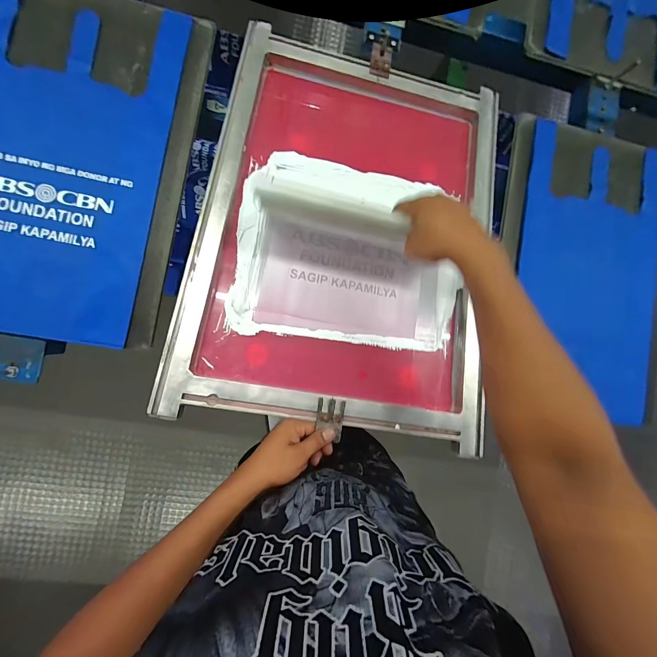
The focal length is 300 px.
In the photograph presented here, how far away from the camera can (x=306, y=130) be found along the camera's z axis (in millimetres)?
526

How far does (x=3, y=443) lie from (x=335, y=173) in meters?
1.63

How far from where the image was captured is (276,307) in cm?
46.8

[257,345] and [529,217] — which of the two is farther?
[529,217]

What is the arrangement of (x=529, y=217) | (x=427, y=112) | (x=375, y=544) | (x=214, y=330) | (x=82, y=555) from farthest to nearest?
(x=82, y=555) → (x=529, y=217) → (x=427, y=112) → (x=214, y=330) → (x=375, y=544)

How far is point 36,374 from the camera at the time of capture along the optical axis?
1.597 feet

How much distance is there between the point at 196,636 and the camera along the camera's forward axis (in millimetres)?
193

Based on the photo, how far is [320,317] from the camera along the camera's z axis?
0.48m

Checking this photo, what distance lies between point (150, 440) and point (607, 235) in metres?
1.64

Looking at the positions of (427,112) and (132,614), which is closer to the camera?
(132,614)

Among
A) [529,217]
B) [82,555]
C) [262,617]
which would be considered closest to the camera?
[262,617]

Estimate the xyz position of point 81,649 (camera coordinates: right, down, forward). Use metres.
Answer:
(-0.217, 0.282, 0.263)

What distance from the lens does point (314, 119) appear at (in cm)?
53.0

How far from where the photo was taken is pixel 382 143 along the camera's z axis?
527 mm

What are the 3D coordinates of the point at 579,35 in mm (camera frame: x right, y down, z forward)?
(530, -617, 632)

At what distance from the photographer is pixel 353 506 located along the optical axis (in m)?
0.32

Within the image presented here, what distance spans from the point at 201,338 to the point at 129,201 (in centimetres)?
28.7

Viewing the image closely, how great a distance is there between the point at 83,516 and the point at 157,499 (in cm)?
29.0

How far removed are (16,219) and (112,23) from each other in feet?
1.23

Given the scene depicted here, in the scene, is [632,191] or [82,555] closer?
[632,191]

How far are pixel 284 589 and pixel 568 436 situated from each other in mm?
258

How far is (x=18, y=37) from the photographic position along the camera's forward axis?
19.63 inches

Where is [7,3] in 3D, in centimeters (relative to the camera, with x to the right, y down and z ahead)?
(-52.8, -53.5, 49.4)
